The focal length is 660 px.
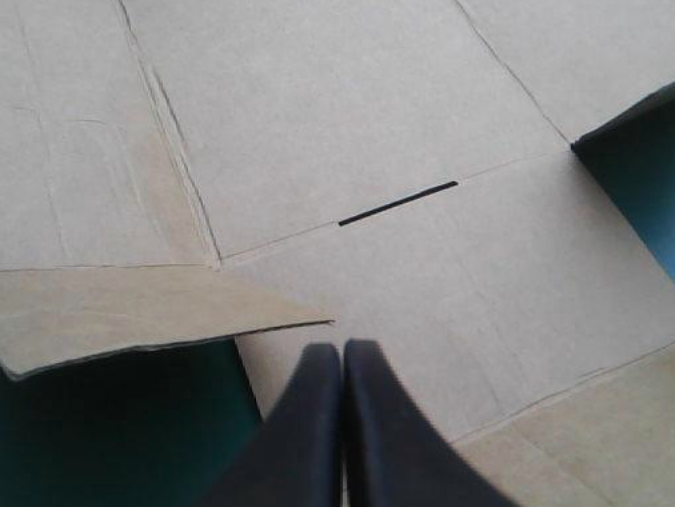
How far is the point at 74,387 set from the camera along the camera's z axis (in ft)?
0.859

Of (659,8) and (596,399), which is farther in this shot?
(659,8)

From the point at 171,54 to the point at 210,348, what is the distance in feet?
0.571

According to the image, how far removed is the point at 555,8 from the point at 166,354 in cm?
28.3

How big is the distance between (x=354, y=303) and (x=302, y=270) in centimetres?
2.8

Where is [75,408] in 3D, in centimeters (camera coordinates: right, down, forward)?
(-10.0, 5.9, 25.8)

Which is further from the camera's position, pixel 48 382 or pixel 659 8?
pixel 659 8

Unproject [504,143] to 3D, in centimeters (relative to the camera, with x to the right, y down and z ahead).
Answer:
(8.3, -5.5, 32.4)

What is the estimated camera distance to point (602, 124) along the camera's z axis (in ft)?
1.083

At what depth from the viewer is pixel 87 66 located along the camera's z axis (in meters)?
0.350

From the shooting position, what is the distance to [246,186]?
31.2 centimetres

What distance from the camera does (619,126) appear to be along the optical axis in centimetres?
32.4

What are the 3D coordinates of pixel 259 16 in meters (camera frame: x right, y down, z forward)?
(-0.044, -0.135, 0.370)

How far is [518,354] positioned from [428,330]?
0.037 metres

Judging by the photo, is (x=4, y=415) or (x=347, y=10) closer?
(x=4, y=415)

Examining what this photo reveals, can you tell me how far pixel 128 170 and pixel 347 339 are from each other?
0.439ft

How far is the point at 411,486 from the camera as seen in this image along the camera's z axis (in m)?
0.074

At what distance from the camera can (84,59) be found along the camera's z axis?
0.352 meters

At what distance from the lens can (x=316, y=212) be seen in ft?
0.997

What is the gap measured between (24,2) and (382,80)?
21.2 centimetres

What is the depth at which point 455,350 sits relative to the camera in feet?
0.890
